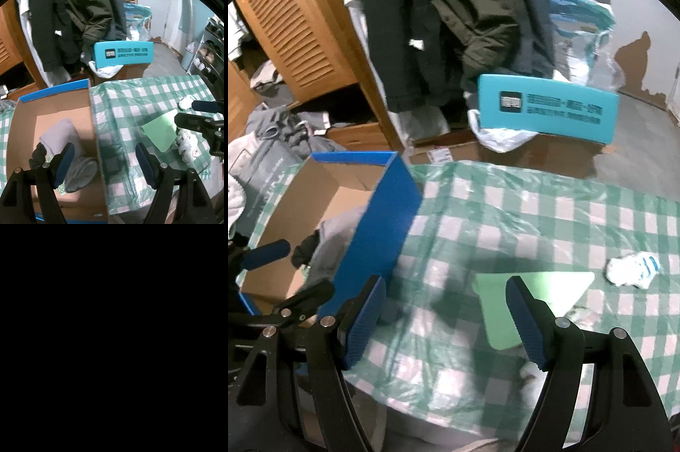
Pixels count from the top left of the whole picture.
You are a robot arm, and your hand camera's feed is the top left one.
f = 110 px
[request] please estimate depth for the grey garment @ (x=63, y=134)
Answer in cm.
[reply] Looks like 22.9 centimeters.
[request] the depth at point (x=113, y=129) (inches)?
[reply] I'd estimate 11.1 inches.
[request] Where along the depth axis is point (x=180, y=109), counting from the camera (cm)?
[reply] I'd say 34.9 centimeters.
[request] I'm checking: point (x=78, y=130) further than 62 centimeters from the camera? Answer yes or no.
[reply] no
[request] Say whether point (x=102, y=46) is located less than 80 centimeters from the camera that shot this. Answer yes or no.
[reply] yes
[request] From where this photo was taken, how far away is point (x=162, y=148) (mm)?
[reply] It's about 270 millimeters away.
